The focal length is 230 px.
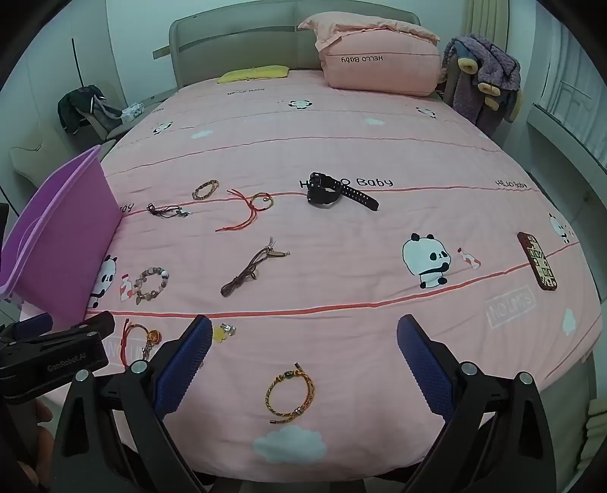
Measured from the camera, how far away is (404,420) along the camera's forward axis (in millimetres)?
204

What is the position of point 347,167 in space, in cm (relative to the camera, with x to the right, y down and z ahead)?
(9.6, -20.6, 49.4)

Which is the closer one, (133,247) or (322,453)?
(322,453)

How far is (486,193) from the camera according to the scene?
18.08 inches

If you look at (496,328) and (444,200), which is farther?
(444,200)

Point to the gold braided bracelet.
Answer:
[290, 392]

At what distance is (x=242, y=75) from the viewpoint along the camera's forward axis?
1148 mm

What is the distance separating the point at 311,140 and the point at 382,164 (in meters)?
0.204

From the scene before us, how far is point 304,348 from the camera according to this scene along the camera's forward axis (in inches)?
10.27

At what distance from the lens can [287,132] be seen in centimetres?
60.8

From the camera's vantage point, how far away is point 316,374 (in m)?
0.242

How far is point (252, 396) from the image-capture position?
228mm

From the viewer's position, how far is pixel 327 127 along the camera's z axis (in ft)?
2.067

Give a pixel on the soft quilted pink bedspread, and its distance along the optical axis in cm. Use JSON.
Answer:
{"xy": [342, 144], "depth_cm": 56.4}

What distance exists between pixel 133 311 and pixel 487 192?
820 millimetres

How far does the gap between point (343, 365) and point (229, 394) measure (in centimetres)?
13.9

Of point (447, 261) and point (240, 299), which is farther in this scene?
point (447, 261)

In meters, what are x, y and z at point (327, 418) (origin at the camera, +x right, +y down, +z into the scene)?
(0.024, 0.176, 0.213)

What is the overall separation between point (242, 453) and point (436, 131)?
3.329 feet
